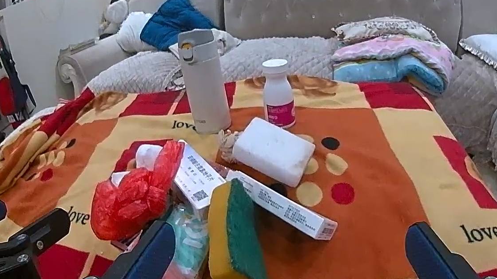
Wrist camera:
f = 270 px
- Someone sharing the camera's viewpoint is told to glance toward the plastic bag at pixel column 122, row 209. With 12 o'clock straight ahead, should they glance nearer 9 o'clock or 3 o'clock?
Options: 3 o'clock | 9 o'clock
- 9 o'clock
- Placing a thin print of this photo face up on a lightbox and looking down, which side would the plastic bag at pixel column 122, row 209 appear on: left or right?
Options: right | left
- left
